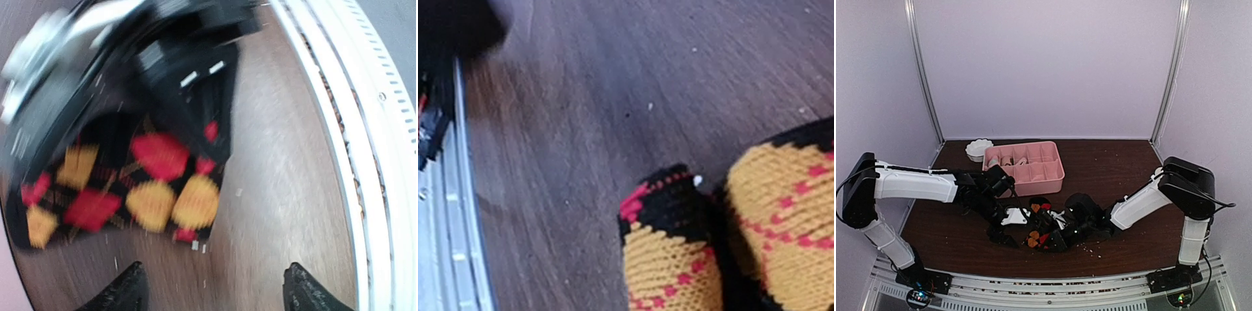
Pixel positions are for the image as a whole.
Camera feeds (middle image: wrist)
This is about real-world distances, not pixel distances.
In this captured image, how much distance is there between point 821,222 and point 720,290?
2.4 centimetres

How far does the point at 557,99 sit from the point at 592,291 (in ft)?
0.279

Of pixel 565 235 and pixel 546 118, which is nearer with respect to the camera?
pixel 565 235

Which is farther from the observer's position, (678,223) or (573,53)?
(573,53)

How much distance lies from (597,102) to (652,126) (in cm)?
3.5

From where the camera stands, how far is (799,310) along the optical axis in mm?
74

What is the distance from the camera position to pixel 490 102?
0.266 m

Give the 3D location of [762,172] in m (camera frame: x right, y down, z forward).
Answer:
(0.024, 0.003, 0.077)

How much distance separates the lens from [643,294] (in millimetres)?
85

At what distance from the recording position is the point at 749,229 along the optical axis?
0.267ft

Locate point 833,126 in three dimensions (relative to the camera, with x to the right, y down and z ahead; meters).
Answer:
(0.036, -0.006, 0.074)

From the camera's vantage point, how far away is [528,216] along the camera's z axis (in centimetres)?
19.0

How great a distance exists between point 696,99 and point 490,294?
5.76 inches

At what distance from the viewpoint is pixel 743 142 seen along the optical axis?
0.106 m

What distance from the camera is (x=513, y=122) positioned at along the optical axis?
0.226 metres

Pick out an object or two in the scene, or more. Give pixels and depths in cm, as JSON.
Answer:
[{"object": "argyle sock", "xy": [673, 291], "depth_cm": 8.1}]

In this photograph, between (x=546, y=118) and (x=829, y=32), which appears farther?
(x=546, y=118)

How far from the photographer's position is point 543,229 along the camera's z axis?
6.98 inches
